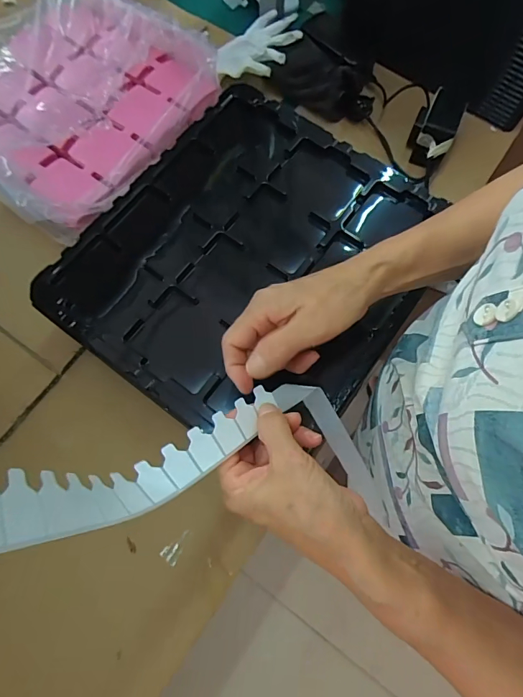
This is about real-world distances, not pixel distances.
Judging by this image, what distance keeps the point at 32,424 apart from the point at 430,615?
463mm

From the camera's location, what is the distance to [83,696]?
44.1 centimetres

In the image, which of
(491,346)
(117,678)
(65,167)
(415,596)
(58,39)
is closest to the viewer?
(491,346)

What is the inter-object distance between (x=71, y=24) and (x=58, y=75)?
0.233 ft

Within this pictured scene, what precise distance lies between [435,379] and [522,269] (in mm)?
99

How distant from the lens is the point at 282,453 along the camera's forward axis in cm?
26.4

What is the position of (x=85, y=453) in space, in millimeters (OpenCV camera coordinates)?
(-207, 123, 479)

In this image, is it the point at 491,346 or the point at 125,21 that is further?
the point at 125,21

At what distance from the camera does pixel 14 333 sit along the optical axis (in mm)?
528

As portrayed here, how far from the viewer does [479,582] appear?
29.3cm

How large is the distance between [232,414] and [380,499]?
0.195 metres

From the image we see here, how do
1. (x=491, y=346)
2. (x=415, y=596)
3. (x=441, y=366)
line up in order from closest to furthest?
(x=491, y=346), (x=415, y=596), (x=441, y=366)

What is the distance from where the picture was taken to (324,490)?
0.836ft

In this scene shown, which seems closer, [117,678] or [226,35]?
[117,678]

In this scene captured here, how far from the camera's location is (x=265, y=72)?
2.060ft

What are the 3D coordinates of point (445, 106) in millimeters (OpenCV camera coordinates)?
(334, -438, 736)

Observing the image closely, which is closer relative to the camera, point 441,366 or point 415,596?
point 415,596

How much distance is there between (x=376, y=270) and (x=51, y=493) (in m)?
0.254

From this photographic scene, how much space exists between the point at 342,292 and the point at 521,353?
0.132 meters

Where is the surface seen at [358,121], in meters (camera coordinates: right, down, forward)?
(0.152, -0.357, 0.638)

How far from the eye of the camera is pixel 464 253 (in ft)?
1.060

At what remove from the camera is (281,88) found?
63.7 centimetres

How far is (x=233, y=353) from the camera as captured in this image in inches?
12.50
